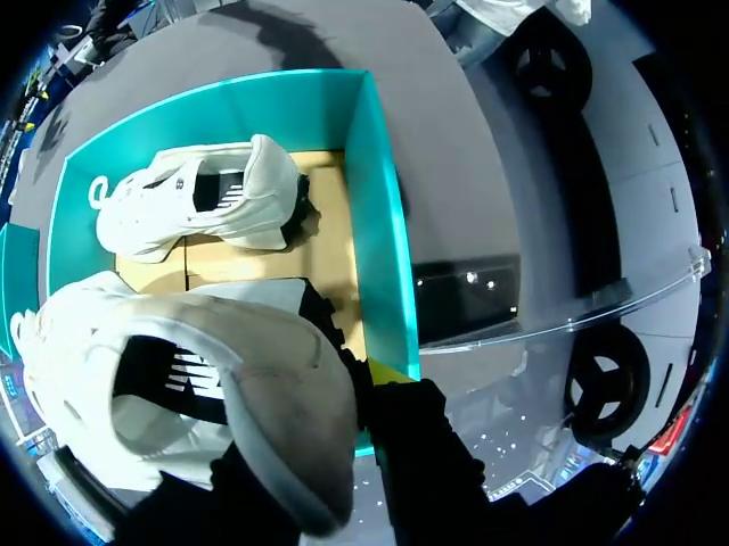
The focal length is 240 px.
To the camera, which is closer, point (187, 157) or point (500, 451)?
point (187, 157)

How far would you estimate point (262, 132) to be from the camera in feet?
0.703

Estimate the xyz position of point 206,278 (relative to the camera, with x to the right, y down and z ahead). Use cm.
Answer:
(-17.7, 0.7, 24.6)

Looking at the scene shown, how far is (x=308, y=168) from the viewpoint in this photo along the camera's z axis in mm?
273

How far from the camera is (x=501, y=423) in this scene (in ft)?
1.040

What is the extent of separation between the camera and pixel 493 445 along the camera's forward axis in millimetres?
313

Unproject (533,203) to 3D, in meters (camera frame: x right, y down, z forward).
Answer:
(0.334, -0.131, 0.352)

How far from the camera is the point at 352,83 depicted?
16.0 cm

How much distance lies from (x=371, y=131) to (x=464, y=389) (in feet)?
1.145

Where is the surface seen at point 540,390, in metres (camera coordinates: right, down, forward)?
(0.372, 0.240, 0.337)

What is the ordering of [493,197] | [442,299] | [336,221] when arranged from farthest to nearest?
[493,197]
[442,299]
[336,221]

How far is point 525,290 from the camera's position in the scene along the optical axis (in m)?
0.335

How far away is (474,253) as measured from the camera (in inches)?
12.48

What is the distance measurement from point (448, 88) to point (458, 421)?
1.912 feet

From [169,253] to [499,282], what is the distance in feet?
1.528

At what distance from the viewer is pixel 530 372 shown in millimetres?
331

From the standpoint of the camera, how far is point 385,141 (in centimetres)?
14.9

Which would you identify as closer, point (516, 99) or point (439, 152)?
point (439, 152)

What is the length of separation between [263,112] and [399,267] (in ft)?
0.632

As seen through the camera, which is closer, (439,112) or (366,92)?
(366,92)

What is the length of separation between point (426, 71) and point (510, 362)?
549mm

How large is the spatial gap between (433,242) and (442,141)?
167 mm

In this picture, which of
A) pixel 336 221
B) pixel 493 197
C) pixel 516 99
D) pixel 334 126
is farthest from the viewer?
pixel 516 99
